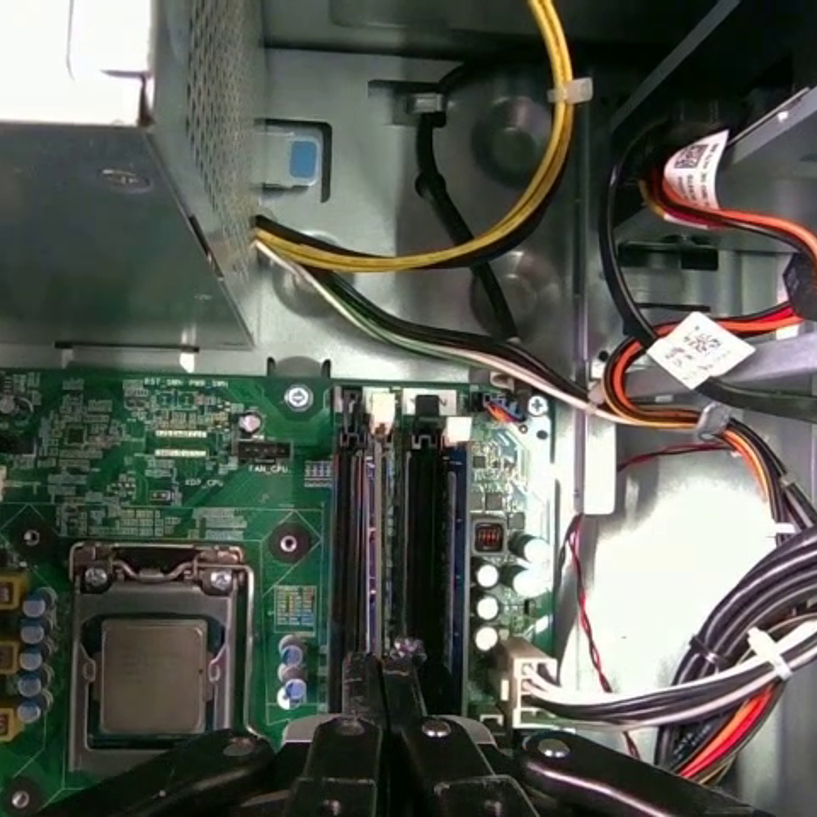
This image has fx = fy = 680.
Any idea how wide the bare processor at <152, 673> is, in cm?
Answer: approximately 3.0 cm
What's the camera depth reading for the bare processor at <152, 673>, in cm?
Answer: approximately 19.1 cm
